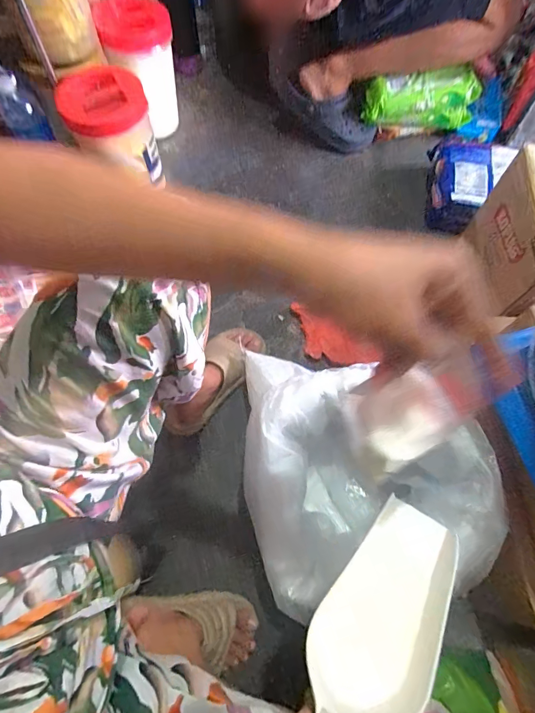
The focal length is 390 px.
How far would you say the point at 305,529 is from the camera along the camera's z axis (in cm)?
52.5

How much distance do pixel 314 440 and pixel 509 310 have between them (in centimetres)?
39.2

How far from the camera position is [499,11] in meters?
0.791

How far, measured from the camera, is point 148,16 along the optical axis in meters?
0.834

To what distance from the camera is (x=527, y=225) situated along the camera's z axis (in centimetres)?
62.8

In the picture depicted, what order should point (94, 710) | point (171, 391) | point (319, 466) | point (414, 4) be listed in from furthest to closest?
1. point (414, 4)
2. point (319, 466)
3. point (171, 391)
4. point (94, 710)

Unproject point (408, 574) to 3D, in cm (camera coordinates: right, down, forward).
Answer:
(12.7, 19.6, 35.1)

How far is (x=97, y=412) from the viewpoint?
35.1 centimetres

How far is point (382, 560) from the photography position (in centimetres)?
36.4

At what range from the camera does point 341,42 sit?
33.68 inches

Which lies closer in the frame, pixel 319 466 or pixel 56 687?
pixel 56 687

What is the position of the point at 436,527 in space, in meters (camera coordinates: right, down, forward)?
(0.163, 0.165, 0.376)

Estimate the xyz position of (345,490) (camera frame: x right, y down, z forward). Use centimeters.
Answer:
(13.5, 23.1, 67.6)

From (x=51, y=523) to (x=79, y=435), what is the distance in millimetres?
77

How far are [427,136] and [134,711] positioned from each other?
1214 millimetres

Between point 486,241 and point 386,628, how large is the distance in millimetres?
670

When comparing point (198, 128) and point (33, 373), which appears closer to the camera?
point (33, 373)

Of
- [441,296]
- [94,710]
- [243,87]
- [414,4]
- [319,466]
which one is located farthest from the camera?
[243,87]

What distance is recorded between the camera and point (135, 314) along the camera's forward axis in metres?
0.340

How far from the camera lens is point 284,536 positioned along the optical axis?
1.734 feet

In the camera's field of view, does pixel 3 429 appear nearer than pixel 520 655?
Yes

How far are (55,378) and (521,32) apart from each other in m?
1.191

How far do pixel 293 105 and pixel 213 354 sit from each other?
696 mm
